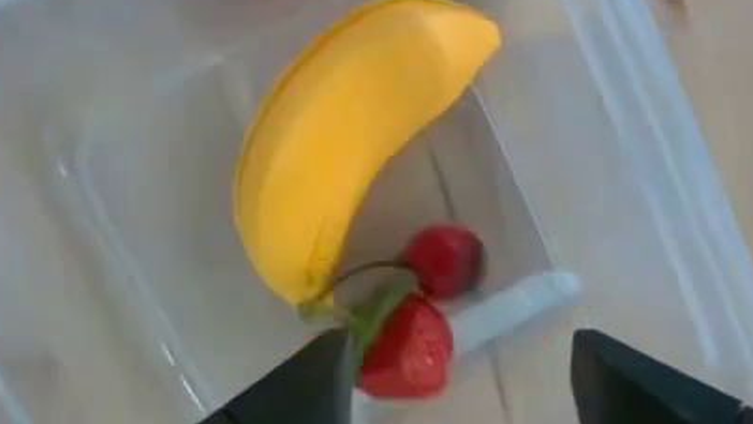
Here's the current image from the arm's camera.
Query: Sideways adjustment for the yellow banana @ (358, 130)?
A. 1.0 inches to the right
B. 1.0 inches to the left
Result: B
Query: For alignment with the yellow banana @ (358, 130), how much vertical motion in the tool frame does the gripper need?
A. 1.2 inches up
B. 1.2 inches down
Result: A
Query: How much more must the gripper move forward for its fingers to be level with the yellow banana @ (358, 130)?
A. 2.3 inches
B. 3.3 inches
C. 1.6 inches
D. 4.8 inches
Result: A
